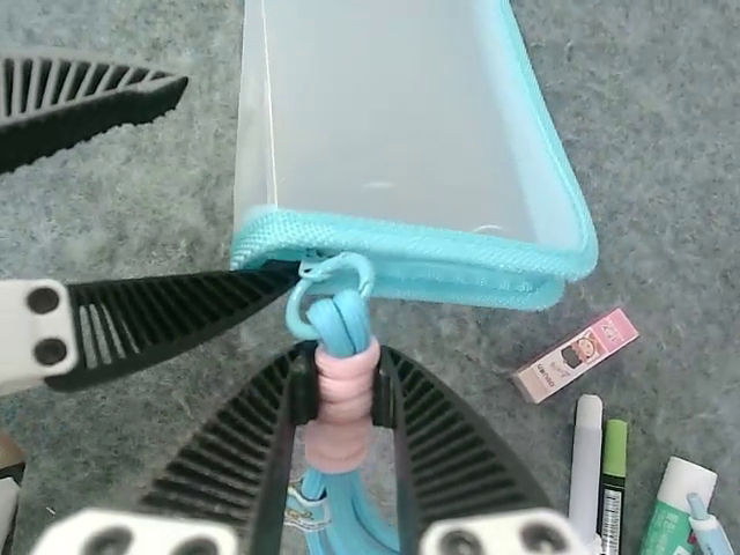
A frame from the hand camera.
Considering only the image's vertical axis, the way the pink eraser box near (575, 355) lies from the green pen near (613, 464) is up.
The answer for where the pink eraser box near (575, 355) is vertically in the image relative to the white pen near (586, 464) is up.
